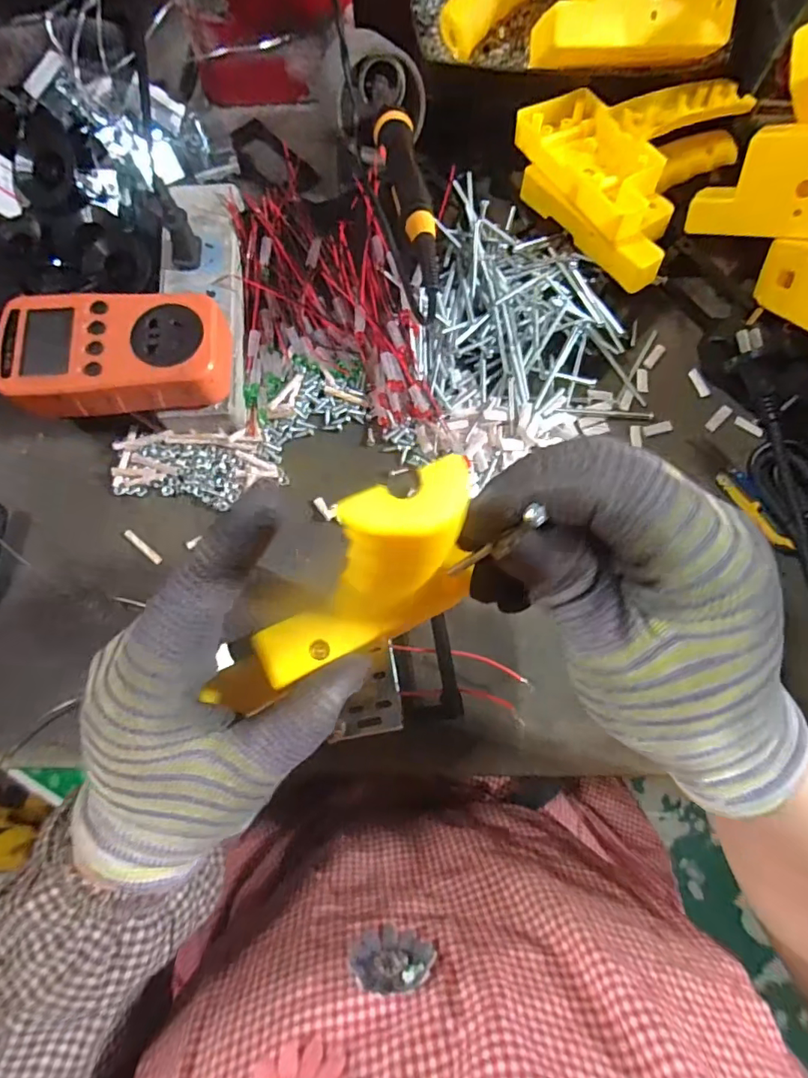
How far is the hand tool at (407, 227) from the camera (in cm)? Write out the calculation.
Edges: (387, 109), (434, 317)
Physical span across the line of sight ~ 12.0 cm
Apparent span = sqrt((434 - 387)**2 + (317 - 109)**2) = 213 px
Focal length ~ 510 px
Depth = focal length * physical span / apparent span = 510 * 12.0 / 213 = 28.7 cm
